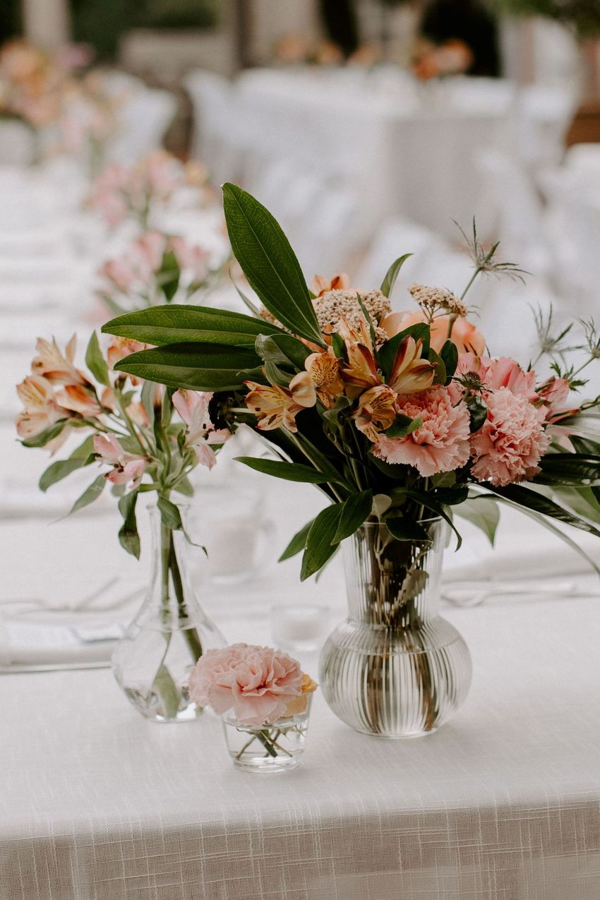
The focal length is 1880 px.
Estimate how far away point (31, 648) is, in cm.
136.0
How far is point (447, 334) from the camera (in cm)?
116.3
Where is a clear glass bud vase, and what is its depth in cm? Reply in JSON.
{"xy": [395, 638], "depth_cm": 118.3}
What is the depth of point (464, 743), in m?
1.209
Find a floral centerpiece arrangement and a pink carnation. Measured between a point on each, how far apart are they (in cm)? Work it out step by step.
Floral centerpiece arrangement: at (132, 471), depth ≈ 118.9 cm
Pink carnation: at (246, 682), depth ≈ 113.9 cm
Difference across the image ≈ 14.7 cm
Depth difference = 118.9 − 113.9 = 5.0 cm
Total distance = √(difference across the image² + depth difference²) = √(14.7² + 5.0²) = 15.5 cm
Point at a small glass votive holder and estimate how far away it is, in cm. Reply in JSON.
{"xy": [269, 740], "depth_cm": 117.1}
